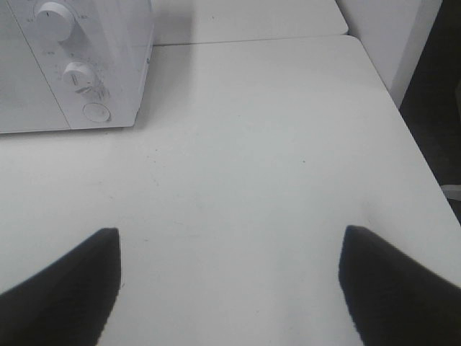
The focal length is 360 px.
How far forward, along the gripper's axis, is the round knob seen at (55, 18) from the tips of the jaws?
317 mm from the fingertips.

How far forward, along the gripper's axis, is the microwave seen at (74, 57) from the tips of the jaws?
357 mm from the fingertips.

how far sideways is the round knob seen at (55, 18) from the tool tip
Roughly 180 mm to the left.

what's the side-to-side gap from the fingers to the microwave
Looks like 182 mm to the left.

